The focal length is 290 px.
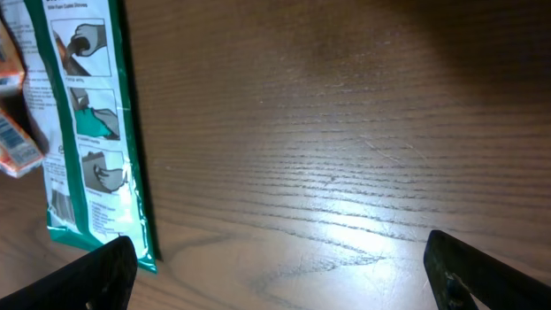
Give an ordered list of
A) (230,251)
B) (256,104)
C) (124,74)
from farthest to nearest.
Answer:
(230,251) > (124,74) > (256,104)

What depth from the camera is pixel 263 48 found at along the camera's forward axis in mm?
171

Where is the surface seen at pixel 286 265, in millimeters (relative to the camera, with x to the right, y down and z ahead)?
(8, 82, 213)

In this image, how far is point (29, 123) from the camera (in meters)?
0.263

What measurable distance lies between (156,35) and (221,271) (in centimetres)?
18.9

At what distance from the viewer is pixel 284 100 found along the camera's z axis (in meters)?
0.176

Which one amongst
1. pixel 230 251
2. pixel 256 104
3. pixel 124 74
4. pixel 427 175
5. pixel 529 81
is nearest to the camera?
pixel 529 81

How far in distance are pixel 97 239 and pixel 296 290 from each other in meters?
0.192

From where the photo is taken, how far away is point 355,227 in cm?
18.3

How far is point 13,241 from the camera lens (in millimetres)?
369

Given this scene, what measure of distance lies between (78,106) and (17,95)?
8.5cm

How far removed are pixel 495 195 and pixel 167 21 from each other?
0.721ft

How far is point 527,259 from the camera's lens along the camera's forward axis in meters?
0.151

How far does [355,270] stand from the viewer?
0.192 metres

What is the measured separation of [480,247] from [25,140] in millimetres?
351

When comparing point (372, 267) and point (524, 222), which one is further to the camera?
point (372, 267)

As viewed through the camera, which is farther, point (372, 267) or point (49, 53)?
point (49, 53)

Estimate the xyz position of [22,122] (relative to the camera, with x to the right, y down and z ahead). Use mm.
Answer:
(-237, -30, 264)

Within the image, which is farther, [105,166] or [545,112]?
[105,166]

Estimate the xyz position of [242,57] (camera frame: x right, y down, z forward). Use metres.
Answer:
(-0.020, -0.060, 0.177)

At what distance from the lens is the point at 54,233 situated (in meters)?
0.297

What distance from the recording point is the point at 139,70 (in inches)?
8.27

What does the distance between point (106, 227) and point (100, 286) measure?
0.686ft
